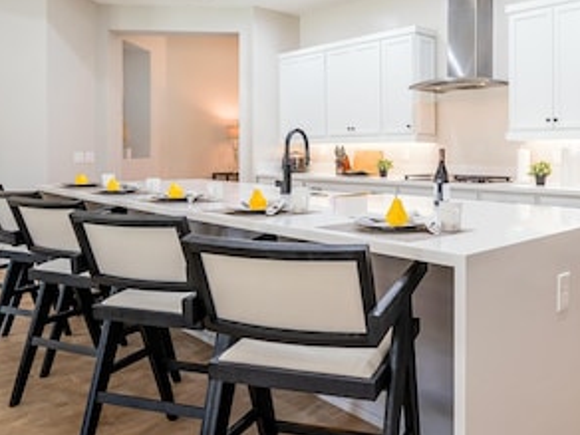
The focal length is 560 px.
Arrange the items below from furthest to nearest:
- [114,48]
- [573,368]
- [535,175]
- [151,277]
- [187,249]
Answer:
[114,48] → [535,175] → [151,277] → [573,368] → [187,249]

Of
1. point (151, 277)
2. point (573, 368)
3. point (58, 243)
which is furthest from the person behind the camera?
point (58, 243)

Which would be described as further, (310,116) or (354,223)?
(310,116)

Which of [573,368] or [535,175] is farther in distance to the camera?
[535,175]

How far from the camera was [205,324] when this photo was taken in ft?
5.16

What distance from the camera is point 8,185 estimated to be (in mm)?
6251

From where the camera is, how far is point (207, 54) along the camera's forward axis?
9811 mm

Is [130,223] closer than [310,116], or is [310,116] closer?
[130,223]

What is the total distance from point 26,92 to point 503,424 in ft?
19.7

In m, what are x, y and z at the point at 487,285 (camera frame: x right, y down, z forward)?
(0.51, 0.17, 1.36)

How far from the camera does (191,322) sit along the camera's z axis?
1607mm

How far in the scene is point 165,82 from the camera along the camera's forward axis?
9490mm

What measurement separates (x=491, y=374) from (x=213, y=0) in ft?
20.0

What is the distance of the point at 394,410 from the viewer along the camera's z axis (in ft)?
4.46

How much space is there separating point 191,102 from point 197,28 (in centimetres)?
276

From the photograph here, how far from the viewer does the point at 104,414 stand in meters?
2.71

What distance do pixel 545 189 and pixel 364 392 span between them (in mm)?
2879

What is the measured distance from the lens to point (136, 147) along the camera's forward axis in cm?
920

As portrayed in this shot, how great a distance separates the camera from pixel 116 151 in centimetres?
737

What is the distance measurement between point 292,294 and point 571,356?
1016mm

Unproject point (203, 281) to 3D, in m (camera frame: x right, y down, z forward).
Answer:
(-0.19, 0.15, 1.48)

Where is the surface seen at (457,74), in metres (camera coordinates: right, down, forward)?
(1.51, -1.29, 4.79)

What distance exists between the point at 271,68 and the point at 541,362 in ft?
19.2
